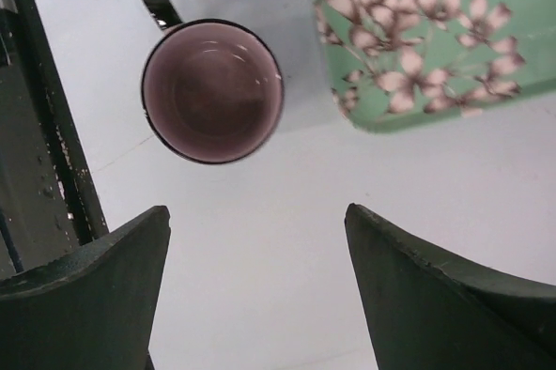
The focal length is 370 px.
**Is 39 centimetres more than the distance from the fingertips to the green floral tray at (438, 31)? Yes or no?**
Yes

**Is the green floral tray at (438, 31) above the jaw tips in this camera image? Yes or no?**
Yes

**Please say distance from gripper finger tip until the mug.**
Approx. 17.8 centimetres

